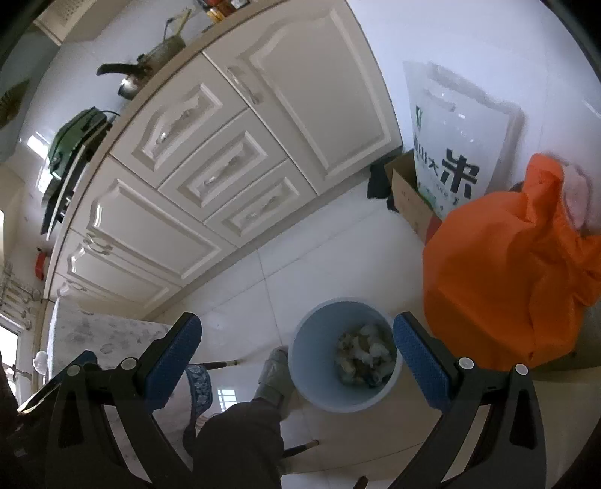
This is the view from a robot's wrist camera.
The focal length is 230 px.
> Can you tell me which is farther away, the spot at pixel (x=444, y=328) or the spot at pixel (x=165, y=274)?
spot at pixel (x=165, y=274)
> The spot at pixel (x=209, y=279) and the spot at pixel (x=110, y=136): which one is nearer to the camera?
spot at pixel (x=110, y=136)
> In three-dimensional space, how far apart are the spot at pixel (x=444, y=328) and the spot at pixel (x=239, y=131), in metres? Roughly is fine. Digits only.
0.69
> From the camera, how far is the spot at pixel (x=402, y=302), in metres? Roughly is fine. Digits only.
0.63
